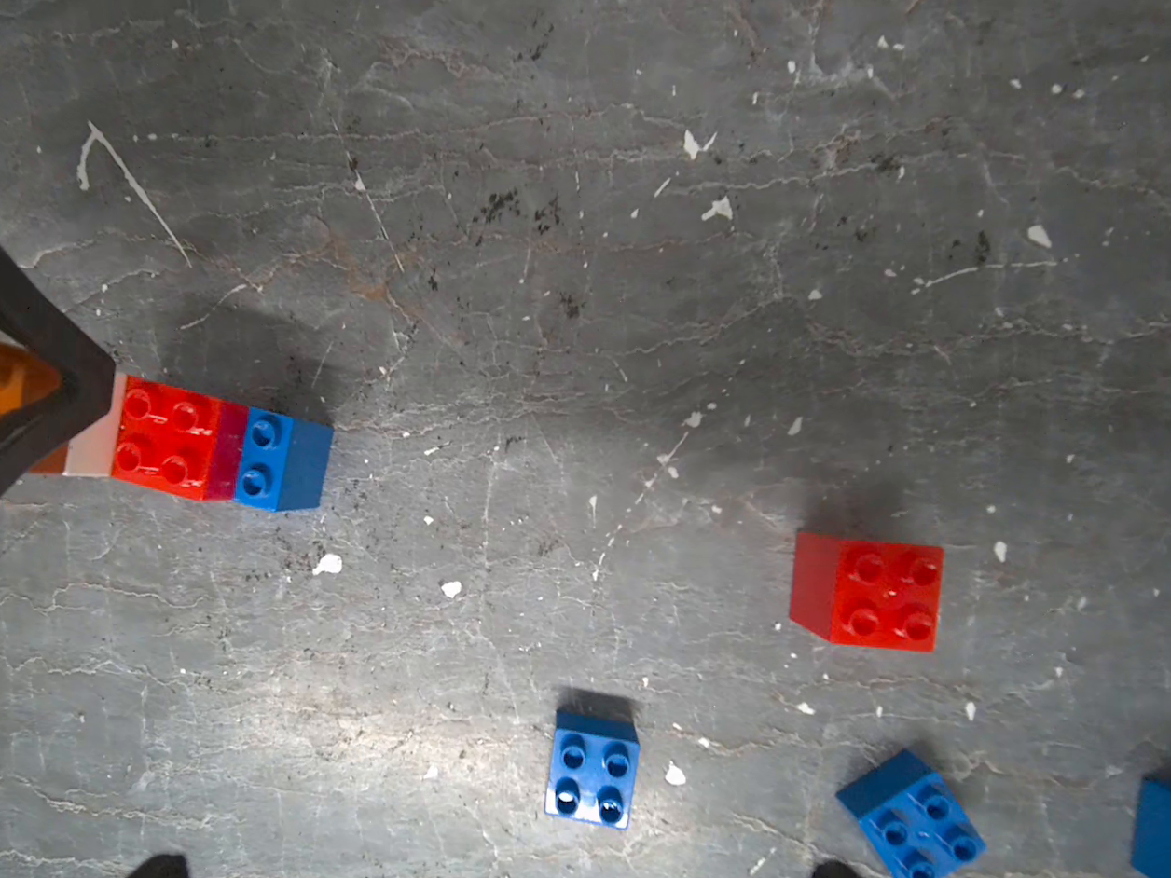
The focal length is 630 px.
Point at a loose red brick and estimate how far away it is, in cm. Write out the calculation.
Position in the image: (869, 594)
Endpoints: (860, 646), (871, 542)
Apparent size = sqrt((871 - 860)^2 + (646 - 542)^2) = 105 px
Actual size: about 3.1 cm
Depth = focal length * actual size / apparent size = 630 * 3.1 / 105 = 18.6 cm
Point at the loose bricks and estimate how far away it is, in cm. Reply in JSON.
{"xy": [594, 768], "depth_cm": 23.0}
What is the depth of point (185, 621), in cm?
26.3
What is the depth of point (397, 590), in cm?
25.4
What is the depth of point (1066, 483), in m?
0.227
